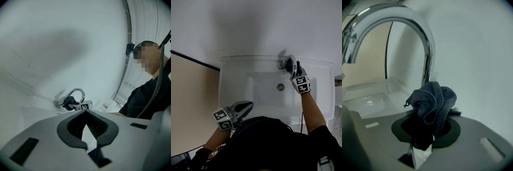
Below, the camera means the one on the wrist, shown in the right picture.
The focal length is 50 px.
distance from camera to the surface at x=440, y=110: 6.5 cm.
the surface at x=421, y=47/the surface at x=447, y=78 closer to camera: The surface at x=447, y=78.
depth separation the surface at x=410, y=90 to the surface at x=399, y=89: 5.2 cm.
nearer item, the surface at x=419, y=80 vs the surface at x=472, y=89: The surface at x=472, y=89.
